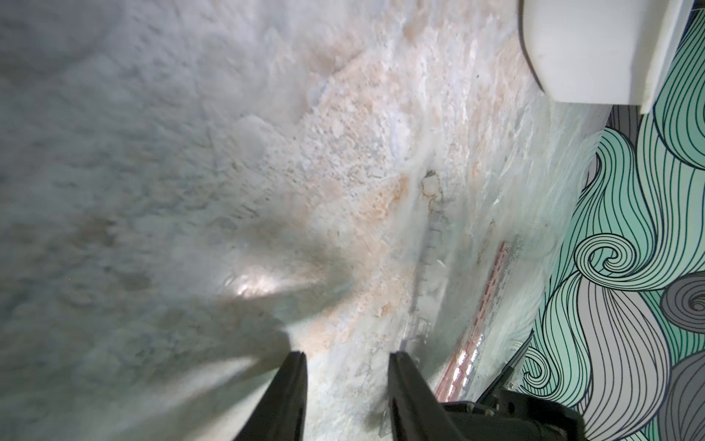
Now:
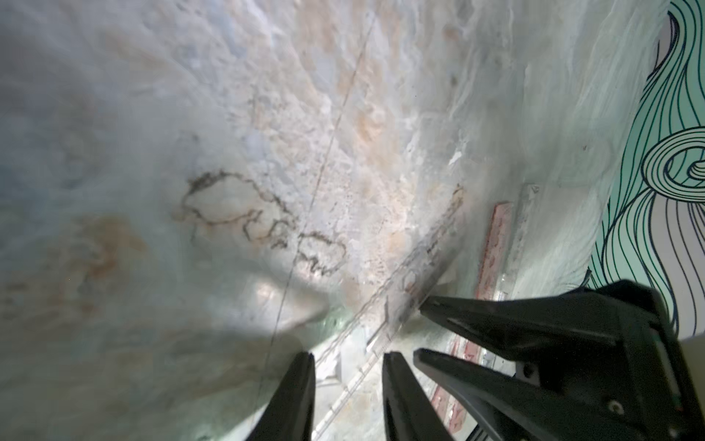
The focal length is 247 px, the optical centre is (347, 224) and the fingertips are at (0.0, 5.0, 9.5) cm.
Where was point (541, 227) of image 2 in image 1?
[516, 275]
